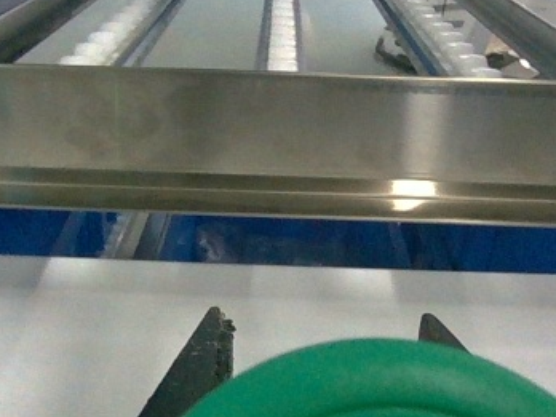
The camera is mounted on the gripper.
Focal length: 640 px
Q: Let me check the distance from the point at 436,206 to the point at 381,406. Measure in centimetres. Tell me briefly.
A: distance from the point at 436,206 to the point at 381,406 is roughly 34 cm
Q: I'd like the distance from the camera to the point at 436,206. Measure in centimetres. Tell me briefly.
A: In this image, the depth of the point at 436,206 is roughly 40 cm.
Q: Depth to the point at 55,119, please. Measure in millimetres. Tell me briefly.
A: The distance from the camera to the point at 55,119 is 371 mm.
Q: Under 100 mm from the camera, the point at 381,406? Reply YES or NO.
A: YES
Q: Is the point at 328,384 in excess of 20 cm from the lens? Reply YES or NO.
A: NO
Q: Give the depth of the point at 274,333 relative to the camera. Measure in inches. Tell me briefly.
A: In camera coordinates, the point at 274,333 has a depth of 17 in.
